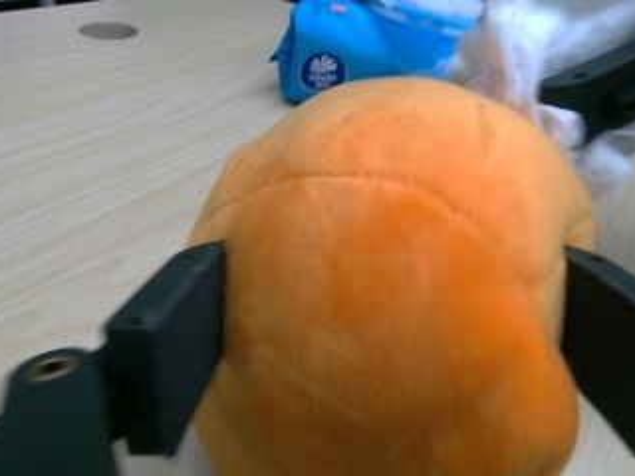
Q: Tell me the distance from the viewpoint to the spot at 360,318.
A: about 0.07 m
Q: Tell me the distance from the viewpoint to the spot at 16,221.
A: about 0.21 m
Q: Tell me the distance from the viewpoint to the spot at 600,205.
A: about 0.28 m
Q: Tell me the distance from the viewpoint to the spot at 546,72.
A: about 0.12 m
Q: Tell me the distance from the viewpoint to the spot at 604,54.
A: about 0.12 m
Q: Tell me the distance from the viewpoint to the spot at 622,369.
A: about 0.07 m
